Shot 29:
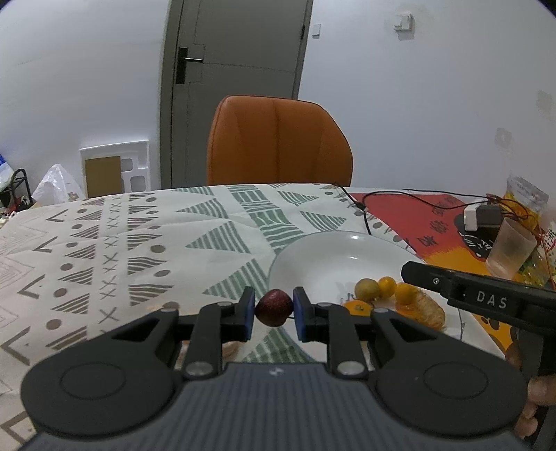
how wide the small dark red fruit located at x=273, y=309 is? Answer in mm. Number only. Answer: 17
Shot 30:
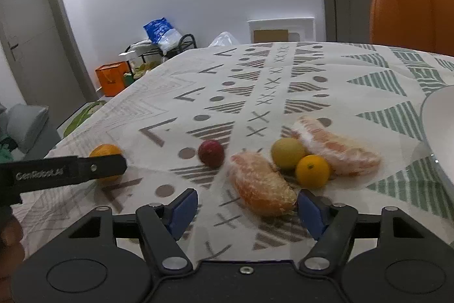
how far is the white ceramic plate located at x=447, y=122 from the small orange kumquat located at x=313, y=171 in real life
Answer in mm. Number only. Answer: 149
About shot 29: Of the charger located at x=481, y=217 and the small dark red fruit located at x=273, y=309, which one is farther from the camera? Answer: charger
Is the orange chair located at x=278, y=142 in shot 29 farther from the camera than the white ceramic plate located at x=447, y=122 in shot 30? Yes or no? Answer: yes
